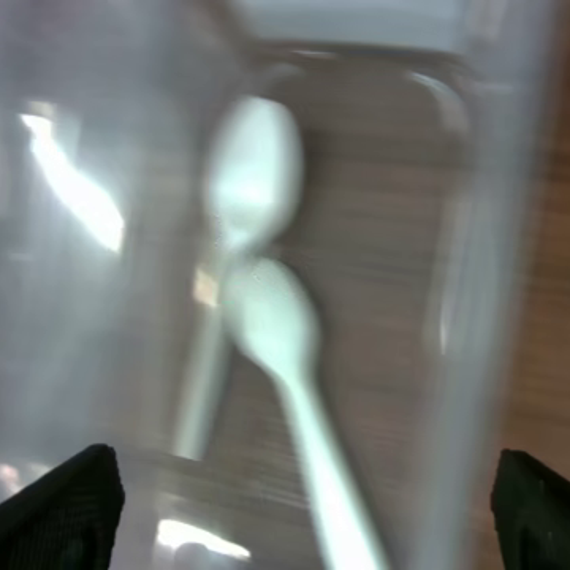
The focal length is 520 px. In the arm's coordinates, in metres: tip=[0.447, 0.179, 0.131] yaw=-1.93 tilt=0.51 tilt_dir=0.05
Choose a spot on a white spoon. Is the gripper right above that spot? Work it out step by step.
White spoon: pixel (269, 309)
Spot straight below the gripper: (373, 372)
Gap right in the image ≈ -0.046 m
Gap up in the image ≈ 0.028 m
Image right, in the arm's axes = (cos(yaw), sin(yaw)) = (cos(-1.93), sin(-1.93)) = (-0.352, -0.936)
Image up, in the arm's axes = (-sin(yaw), cos(yaw)) = (0.936, -0.352)
Move = gap right × image right + gap up × image up = -0.046 × (-0.352, -0.936) + 0.028 × (0.936, -0.352) = (0.042, 0.033) m
New position = tip + move = (0.447, 0.179) + (0.042, 0.033) = (0.489, 0.212) m
Length of the move = √(0.042² + 0.033²) = 0.053 m
Lined up (within 0.02 m)? 0.053 ≥ 0.02, so no
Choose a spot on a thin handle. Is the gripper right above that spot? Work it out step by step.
Thin handle: pixel (347, 532)
Spot straight below the gripper: (373, 372)
Gap right in the image ≈ -0.011 m
Gap up in the image ≈ -0.071 m
Image right, in the arm's axes = (cos(yaw), sin(yaw)) = (cos(-1.93), sin(-1.93)) = (-0.352, -0.936)
Image up, in the arm's axes = (-sin(yaw), cos(yaw)) = (0.936, -0.352)
Move = gap right × image right + gap up × image up = -0.011 × (-0.352, -0.936) + (-0.071) × (0.936, -0.352) = (-0.063, 0.035) m
New position = tip + move = (0.447, 0.179) + (-0.063, 0.035) = (0.384, 0.214) m
Length of the move = √((-0.063)² + 0.035²) = 0.072 m
Lined up (within 0.02 m)? 0.072 ≥ 0.02, so no
